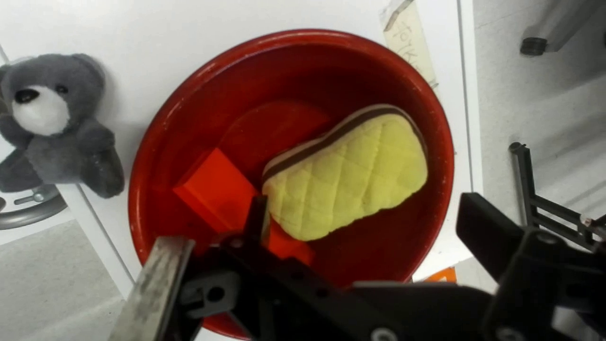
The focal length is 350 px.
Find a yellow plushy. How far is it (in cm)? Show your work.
Position in the image: (348, 175)
Edge pixels: (322, 135), (358, 219)
Apparent span = √((358 - 322)² + (219 - 135)²) = 91 px
Physical span ≈ 4.7 cm
Depth = focal length · physical span / apparent span = 350 · 4.7 / 91 = 18.1 cm
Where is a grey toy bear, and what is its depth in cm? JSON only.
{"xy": [61, 123], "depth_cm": 14.1}
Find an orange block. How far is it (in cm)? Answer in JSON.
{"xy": [220, 189], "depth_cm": 17.6}
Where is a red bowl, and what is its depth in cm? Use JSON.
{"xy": [284, 118], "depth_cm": 20.5}
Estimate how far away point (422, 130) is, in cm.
17.9
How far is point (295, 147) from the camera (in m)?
0.210
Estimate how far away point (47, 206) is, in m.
0.418
